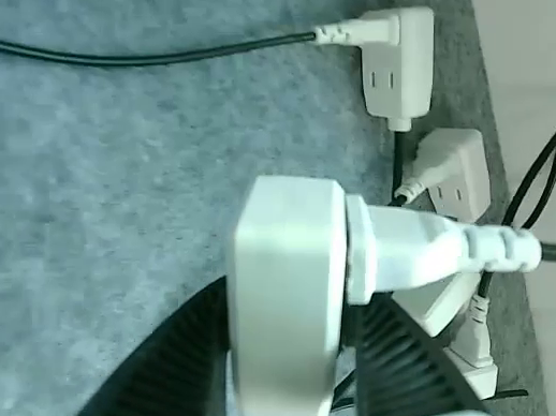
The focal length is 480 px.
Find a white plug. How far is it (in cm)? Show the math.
Pixel: (394, 38)
Opposite edges: (374, 11), (374, 115)
Apparent size = 115 - 11 = 104 px
Real size ~ 4.6 cm
Distance from the camera = focal length * real size / apparent size = 480 * 4.6 / 104 = 21.2 cm
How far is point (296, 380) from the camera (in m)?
0.108
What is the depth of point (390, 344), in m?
0.097
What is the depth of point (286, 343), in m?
0.105
